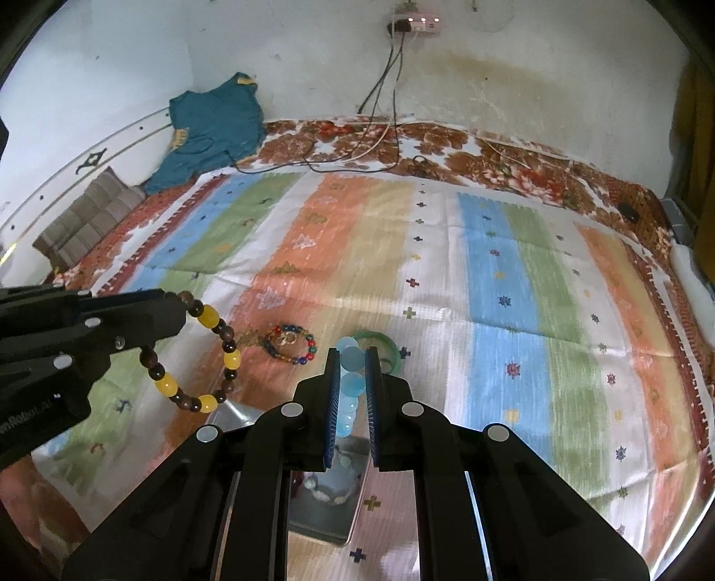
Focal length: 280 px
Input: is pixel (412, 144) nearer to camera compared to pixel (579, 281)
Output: No
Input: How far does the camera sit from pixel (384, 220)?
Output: Seen from the camera, pixel (384, 220) lies at a depth of 19.5 inches.
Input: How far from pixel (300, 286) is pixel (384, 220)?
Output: The segment joining pixel (384, 220) and pixel (300, 286) has a length of 8.3 inches.
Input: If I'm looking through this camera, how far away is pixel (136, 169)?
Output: Judging by eye, pixel (136, 169) is 27.5 inches from the camera.
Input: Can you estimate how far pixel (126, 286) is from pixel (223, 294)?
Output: Measured in 3D, the distance from pixel (223, 294) to pixel (126, 286) is 9.6 inches.
